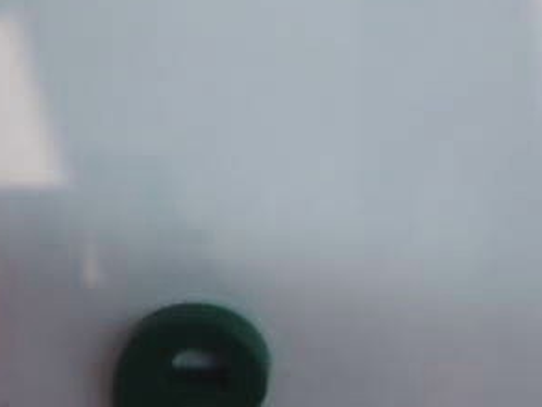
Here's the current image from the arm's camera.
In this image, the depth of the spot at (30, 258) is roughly 123 mm.
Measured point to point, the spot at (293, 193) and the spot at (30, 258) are 39 mm apart.
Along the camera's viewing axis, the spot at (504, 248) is 119 mm out.
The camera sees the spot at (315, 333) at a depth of 124 mm.
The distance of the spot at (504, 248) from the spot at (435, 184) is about 14 mm.
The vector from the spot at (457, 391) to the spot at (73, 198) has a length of 62 mm.
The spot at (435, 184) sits 117 mm from the camera.
